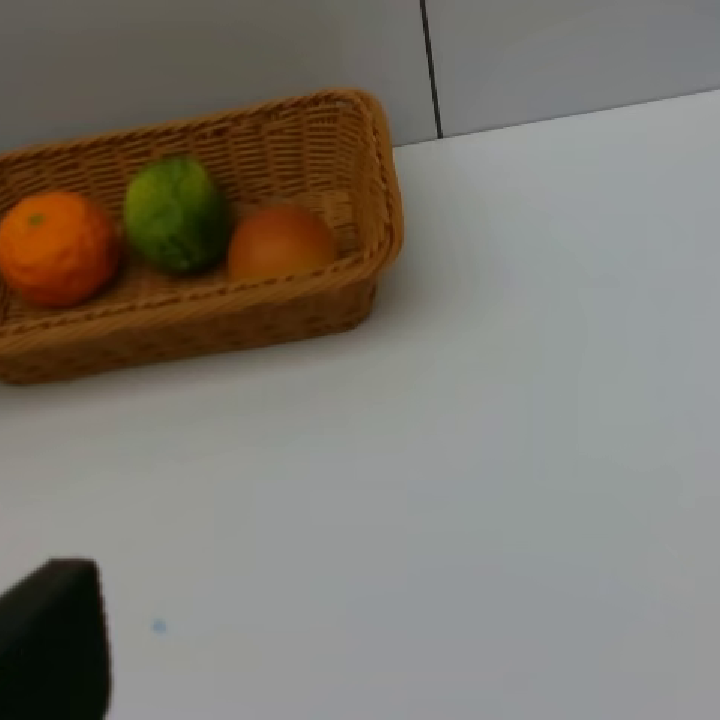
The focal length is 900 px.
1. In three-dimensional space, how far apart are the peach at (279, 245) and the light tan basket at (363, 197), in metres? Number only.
0.088
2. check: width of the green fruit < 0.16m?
yes
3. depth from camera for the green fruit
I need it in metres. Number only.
0.552
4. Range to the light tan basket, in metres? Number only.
0.593
